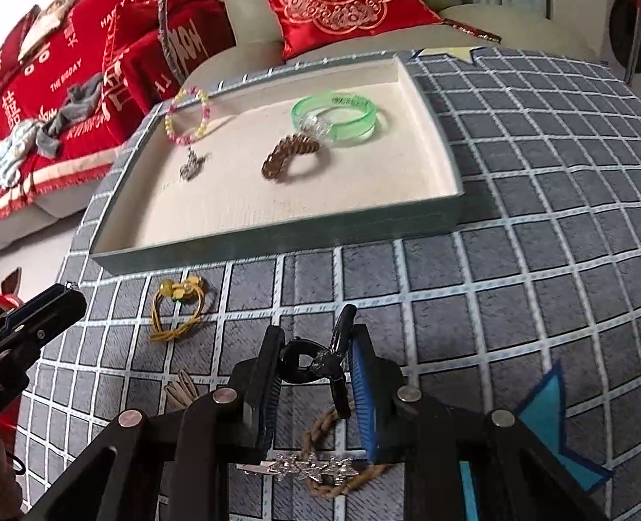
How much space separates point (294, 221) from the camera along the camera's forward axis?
0.182 m

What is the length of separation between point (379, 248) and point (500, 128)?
0.170 meters

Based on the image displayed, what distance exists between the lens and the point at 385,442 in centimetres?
6.2

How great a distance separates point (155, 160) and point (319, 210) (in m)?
0.222

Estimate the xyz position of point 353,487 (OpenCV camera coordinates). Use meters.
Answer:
(0.017, 0.114, 0.128)

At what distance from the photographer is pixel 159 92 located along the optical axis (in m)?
0.696

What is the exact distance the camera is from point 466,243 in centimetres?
18.7

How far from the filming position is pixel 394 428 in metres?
0.067

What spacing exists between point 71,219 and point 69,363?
5.499 ft

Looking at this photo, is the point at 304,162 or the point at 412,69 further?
the point at 412,69

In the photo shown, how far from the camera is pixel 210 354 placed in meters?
0.188

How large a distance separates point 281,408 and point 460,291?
12.2 centimetres

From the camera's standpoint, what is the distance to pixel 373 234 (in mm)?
196

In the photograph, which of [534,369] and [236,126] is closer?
[534,369]

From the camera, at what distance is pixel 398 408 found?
72mm

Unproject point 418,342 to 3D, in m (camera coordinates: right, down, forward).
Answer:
(0.054, 0.045, 0.164)

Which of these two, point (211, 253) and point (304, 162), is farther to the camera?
point (304, 162)
